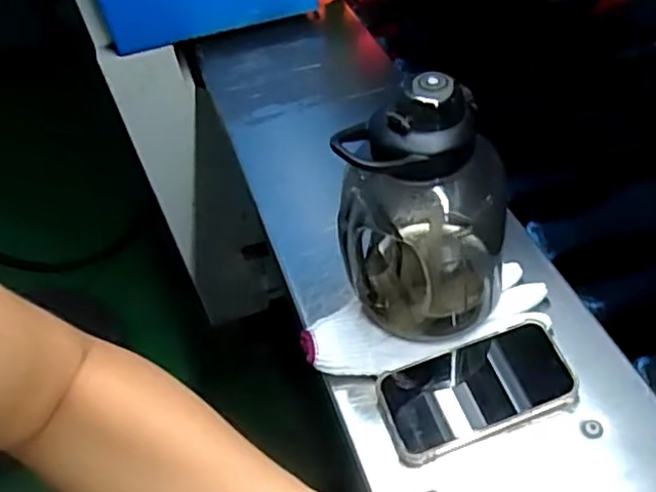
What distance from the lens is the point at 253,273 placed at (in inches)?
41.19

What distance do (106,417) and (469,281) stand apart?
30.2 cm

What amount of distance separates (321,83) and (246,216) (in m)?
0.31

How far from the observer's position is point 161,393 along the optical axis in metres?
0.34

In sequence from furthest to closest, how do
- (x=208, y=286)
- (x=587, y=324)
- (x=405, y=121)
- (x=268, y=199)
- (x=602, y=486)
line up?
1. (x=208, y=286)
2. (x=268, y=199)
3. (x=587, y=324)
4. (x=602, y=486)
5. (x=405, y=121)

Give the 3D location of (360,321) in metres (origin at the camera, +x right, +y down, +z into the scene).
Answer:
(0.028, 0.060, 0.541)

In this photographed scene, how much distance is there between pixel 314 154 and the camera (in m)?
0.67

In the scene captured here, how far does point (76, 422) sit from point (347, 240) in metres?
0.21

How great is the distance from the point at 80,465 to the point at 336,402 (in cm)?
22.7

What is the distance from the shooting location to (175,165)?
0.97 m

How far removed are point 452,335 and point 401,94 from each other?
20.0 centimetres

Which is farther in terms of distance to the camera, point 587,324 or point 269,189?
point 269,189

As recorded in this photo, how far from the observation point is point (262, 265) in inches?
40.57

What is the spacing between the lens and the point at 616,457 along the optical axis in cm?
45.7

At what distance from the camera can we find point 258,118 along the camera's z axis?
2.281 ft

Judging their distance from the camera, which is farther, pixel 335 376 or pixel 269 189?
pixel 269 189

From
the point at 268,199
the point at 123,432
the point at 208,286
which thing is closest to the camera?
the point at 123,432

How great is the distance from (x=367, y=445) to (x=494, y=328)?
0.13 metres

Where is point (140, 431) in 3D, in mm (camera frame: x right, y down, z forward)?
(-82, 82, 321)

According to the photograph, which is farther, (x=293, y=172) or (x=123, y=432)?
(x=293, y=172)

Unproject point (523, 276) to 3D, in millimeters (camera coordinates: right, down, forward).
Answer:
(163, 25, 543)

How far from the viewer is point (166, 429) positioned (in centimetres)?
32.1

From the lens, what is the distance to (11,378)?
11.06 inches
